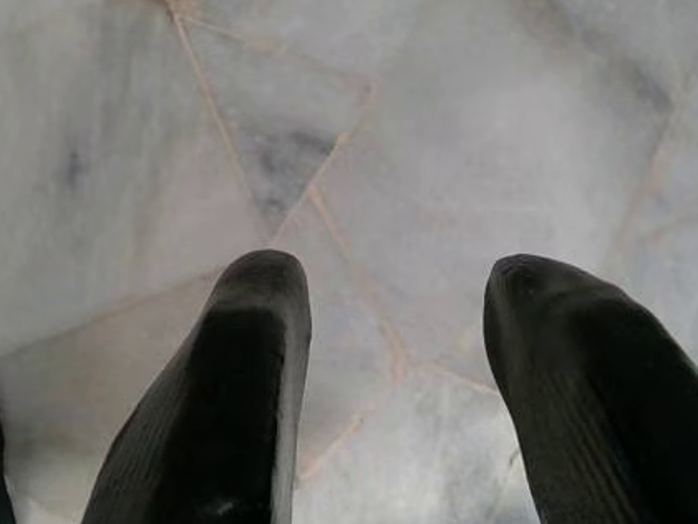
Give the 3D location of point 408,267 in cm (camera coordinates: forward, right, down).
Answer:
(66.9, 5.7, 0.6)

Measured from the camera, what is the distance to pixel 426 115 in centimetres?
68.3

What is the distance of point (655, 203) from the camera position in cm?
68.4

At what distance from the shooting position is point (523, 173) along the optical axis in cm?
68.1

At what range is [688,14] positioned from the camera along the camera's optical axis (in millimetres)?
701

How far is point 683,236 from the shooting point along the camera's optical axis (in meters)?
0.682

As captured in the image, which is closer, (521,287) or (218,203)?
(521,287)

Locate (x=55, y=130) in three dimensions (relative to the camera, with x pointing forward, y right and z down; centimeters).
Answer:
(67.2, -30.8, -13.8)

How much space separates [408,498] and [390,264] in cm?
22.4

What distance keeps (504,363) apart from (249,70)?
63.6cm

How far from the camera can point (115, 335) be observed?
2.156 ft

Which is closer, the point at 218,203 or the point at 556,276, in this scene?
the point at 556,276

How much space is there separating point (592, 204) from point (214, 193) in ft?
1.240

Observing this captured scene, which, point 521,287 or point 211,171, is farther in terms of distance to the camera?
point 211,171

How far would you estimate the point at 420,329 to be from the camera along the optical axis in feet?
2.178

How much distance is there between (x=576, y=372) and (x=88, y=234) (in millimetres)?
660

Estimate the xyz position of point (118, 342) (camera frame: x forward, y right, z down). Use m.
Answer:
(0.657, -0.232, 0.081)

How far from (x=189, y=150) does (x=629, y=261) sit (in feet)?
1.483

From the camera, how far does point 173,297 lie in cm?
66.1

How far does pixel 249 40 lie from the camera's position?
68.4 cm

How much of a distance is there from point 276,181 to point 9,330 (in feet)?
1.017
